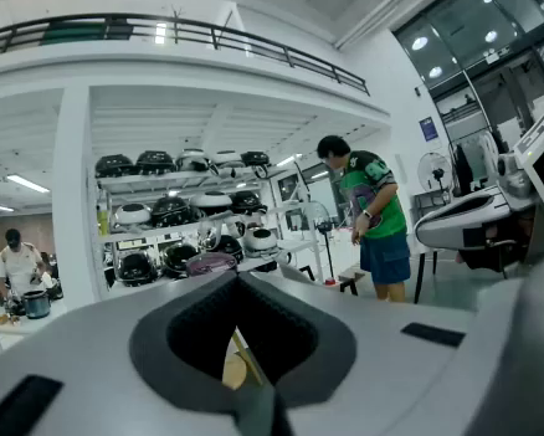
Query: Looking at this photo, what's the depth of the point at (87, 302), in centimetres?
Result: 82.7 cm
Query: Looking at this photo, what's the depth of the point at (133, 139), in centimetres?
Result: 212.3 cm
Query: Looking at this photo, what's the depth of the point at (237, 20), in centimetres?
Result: 206.7 cm
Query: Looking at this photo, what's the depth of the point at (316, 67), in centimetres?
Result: 279.1 cm
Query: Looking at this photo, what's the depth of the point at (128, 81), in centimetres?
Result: 95.9 cm
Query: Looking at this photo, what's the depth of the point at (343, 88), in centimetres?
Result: 255.4 cm
